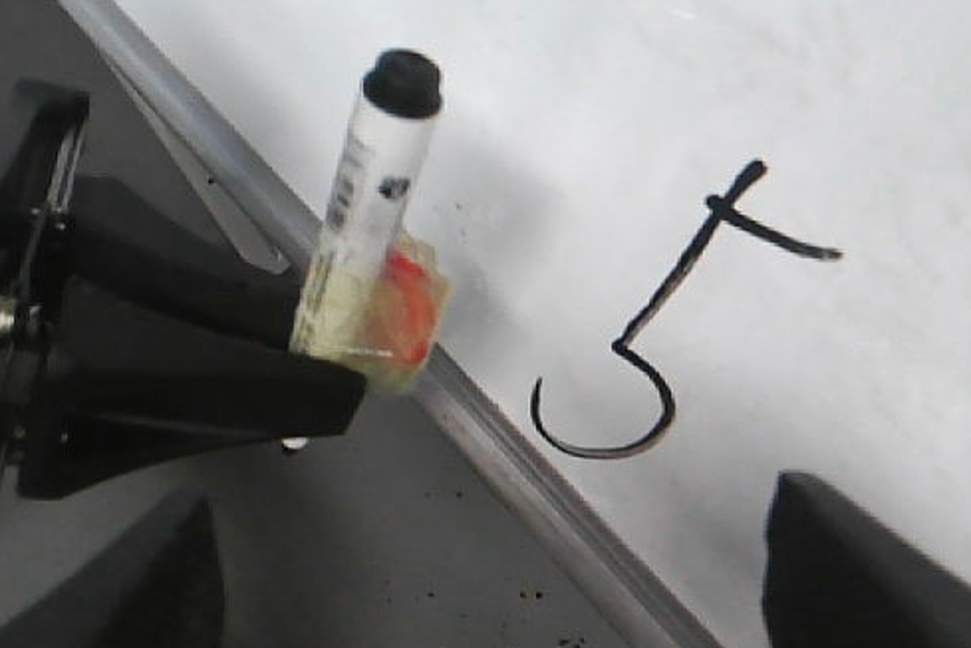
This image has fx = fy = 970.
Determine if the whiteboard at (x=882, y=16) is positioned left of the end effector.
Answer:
no
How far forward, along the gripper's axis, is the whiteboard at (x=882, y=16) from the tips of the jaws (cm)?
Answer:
approx. 10.5 cm
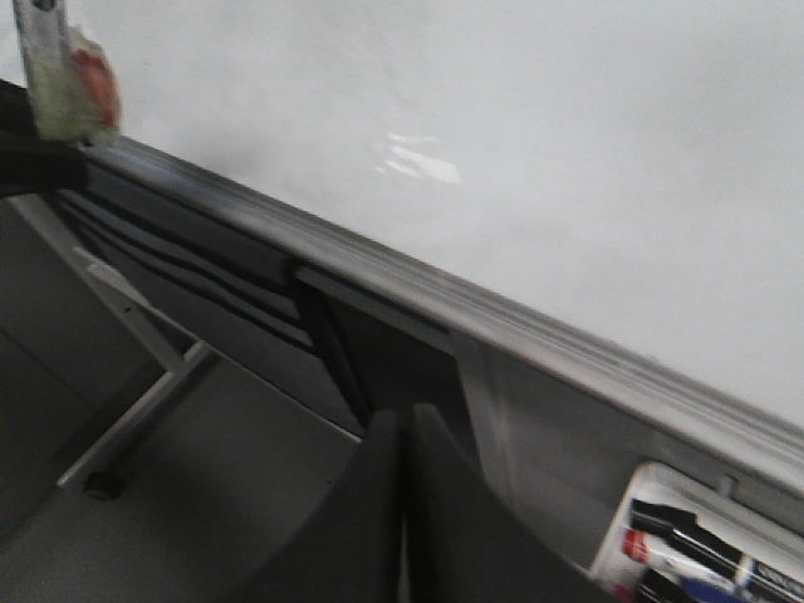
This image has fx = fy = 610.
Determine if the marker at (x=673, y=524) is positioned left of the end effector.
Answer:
no
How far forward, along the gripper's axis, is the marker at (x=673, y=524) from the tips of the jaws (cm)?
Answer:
approx. 15.0 cm
